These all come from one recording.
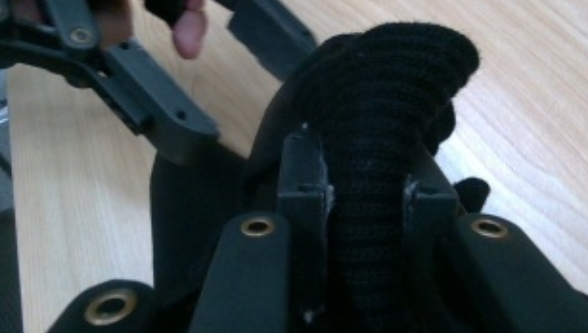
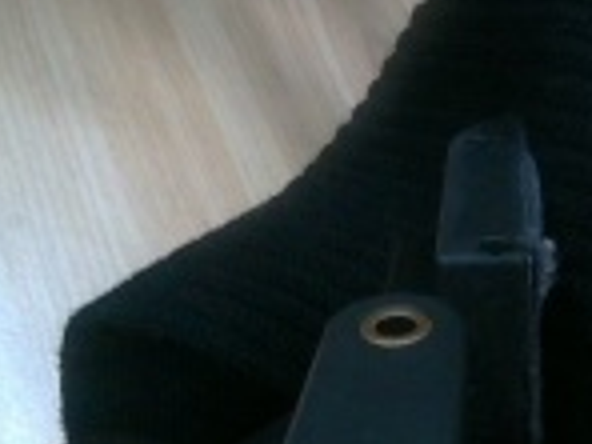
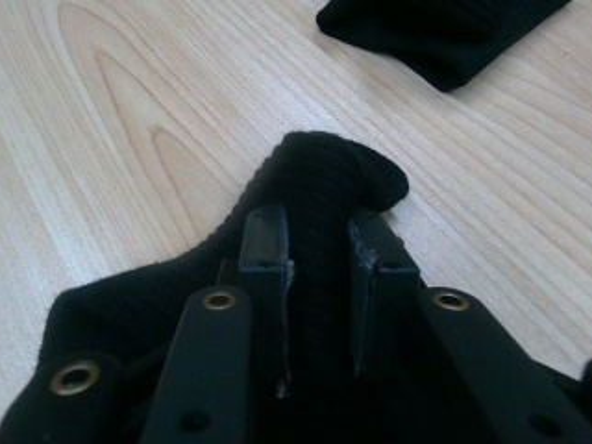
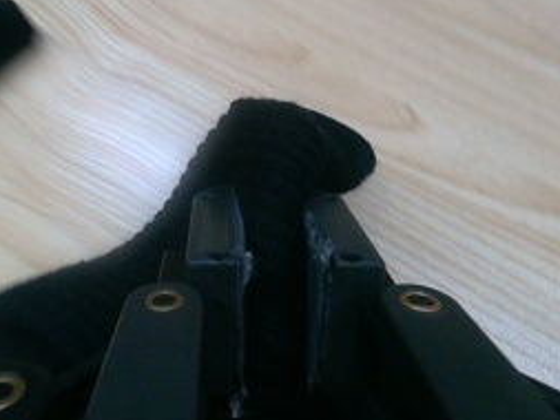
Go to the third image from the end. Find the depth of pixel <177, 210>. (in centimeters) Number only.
21.2
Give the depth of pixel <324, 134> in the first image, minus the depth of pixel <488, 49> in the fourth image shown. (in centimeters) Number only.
-8.0
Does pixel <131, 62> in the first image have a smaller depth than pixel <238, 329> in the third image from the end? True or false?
False
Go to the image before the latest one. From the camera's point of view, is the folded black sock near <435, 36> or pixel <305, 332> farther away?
folded black sock near <435, 36>
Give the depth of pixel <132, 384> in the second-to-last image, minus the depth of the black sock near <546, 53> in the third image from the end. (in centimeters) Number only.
-3.7
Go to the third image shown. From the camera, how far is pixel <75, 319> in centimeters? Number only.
8.4
